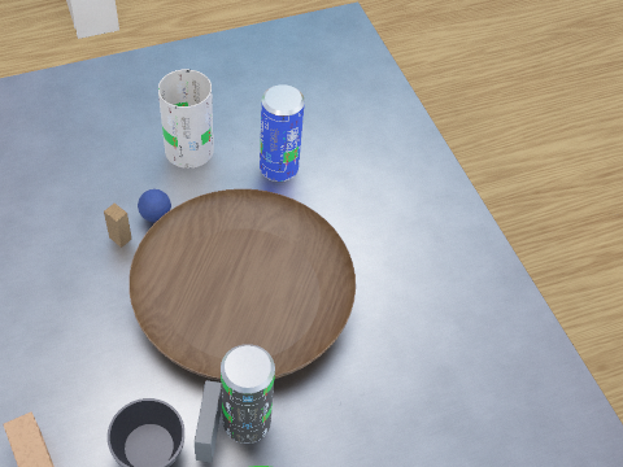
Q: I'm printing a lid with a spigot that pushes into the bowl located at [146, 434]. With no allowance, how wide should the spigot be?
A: 7.5 cm
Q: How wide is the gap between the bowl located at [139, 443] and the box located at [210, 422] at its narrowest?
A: 1.1 cm
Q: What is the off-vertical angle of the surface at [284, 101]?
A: 90 deg
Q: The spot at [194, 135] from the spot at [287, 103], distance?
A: 13.7 cm
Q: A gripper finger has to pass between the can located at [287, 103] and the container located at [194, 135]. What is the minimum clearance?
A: 6.7 cm
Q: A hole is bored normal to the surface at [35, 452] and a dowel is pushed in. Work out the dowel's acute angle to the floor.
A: 90 deg
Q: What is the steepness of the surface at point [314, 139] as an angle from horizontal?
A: 0 deg
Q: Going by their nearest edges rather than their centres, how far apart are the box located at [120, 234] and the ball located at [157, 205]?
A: 2.6 cm
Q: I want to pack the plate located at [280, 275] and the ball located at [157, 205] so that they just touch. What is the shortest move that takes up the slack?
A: 0.9 cm
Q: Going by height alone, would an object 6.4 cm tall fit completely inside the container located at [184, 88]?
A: yes
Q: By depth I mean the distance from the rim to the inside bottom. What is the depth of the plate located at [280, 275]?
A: 3.2 cm
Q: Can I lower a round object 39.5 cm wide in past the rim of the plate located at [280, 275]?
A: no
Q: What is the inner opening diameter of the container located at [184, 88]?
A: 6.6 cm
